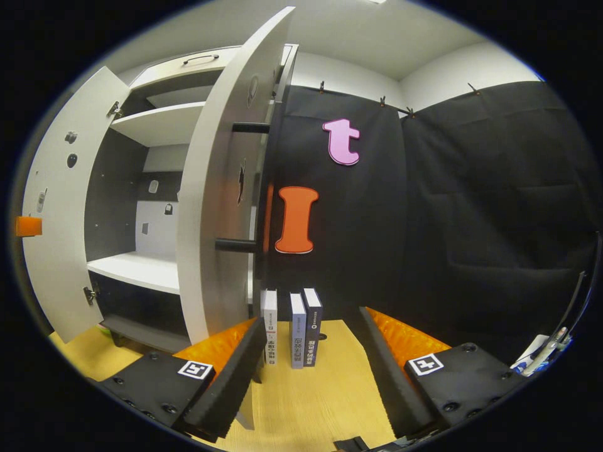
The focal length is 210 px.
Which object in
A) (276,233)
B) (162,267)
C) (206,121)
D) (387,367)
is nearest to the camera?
(387,367)

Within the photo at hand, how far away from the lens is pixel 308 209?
891mm

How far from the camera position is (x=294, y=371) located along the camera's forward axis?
0.518 metres

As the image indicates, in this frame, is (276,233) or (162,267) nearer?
(162,267)

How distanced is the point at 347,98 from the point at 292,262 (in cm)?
110.8

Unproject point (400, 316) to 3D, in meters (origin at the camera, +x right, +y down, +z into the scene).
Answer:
(0.538, 0.559, 0.893)

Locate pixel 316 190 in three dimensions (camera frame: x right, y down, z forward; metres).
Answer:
(0.067, -0.185, 0.906)

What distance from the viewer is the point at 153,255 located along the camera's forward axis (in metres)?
0.589

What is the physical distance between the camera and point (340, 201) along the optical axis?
36.26 inches

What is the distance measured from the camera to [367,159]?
943 millimetres

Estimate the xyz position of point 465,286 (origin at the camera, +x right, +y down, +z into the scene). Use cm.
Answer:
(72.0, 29.7, 62.1)

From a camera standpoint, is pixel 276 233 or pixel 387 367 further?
pixel 276 233

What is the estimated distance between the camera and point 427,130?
843mm

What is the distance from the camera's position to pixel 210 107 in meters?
0.104

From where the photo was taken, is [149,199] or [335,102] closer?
[149,199]

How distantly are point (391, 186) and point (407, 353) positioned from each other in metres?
1.021

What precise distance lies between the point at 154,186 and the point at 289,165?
601 millimetres

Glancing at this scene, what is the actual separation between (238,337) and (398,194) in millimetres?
1046

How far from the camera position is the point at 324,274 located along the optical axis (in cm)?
91.5

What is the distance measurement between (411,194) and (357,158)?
14.13 inches

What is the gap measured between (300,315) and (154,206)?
689mm

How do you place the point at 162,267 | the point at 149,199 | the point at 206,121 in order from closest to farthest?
the point at 206,121 → the point at 162,267 → the point at 149,199

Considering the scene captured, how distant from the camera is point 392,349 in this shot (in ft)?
0.259
